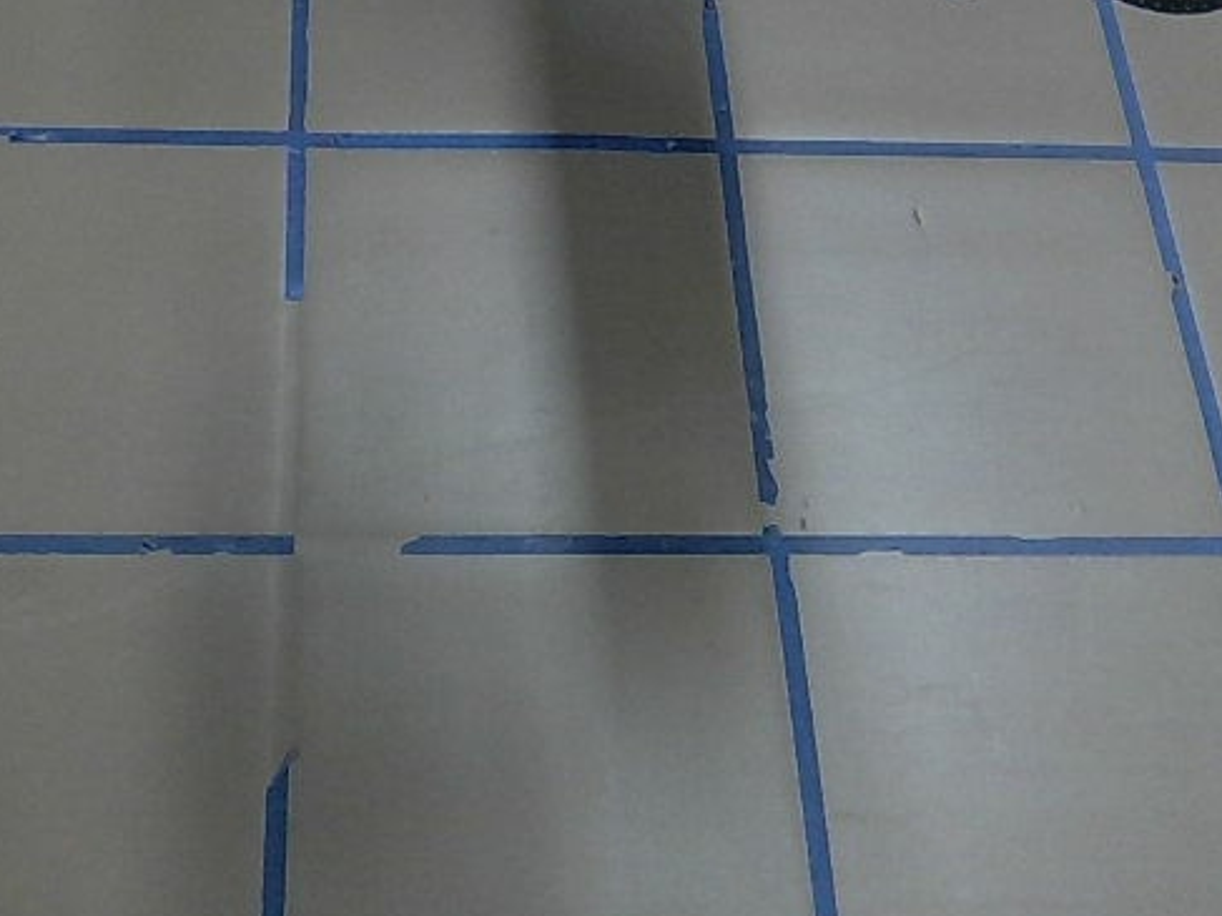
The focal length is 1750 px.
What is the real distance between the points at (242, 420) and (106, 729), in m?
0.168
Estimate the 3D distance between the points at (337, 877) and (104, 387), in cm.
27.1
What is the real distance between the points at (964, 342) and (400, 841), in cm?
39.5
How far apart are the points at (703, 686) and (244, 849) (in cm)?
22.6
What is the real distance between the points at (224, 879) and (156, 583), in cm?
14.3
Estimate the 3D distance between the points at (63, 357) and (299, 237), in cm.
14.0
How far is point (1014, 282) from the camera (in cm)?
94.8
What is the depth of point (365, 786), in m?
0.798
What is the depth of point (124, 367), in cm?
89.7
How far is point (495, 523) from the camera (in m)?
0.863
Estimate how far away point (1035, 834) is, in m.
0.801
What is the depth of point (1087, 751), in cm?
82.2
